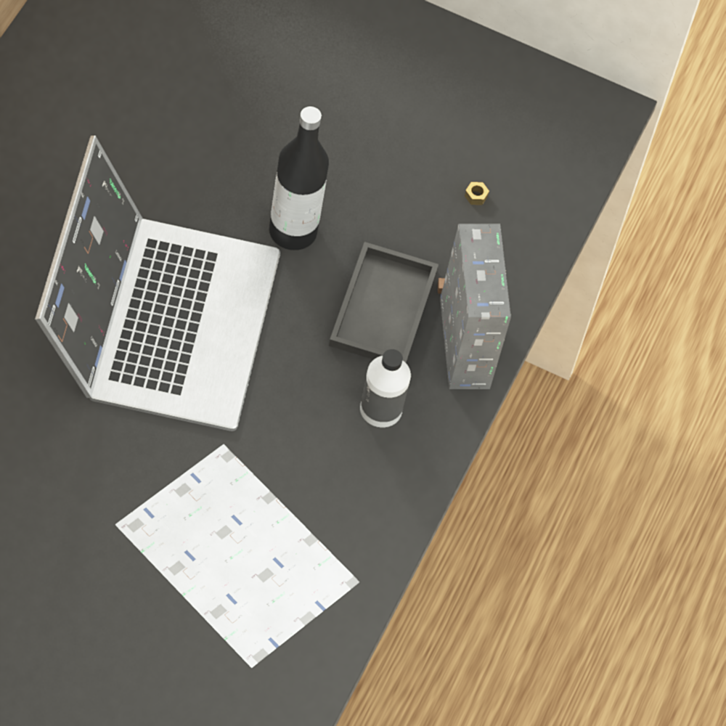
The depth of the box at x=475, y=306 is 3.85 m.
Along the camera's viewing axis, the laptop at x=153, y=306 is 4.02 m out.
The depth of point x=44, y=260 is 4.05 m.
Measured in 3D, the distance from the laptop at x=153, y=306 to the nut at x=478, y=189 is 0.57 m.
The camera is separated from the bottle at x=385, y=389 by 3.88 m.
From the viewpoint of this photo, the nut at x=478, y=189 is 4.21 m away.
